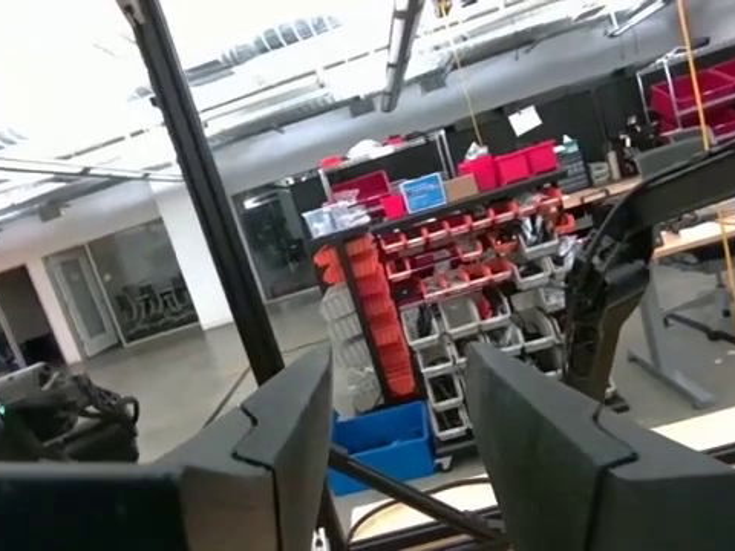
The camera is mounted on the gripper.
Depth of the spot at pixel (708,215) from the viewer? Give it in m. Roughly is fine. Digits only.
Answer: 2.3
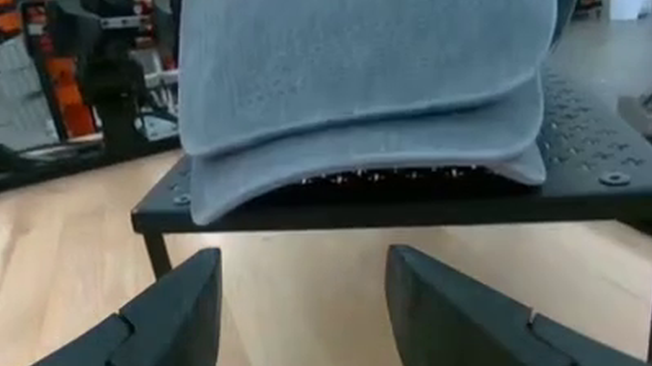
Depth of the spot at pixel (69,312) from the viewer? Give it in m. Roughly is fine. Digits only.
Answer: 0.4
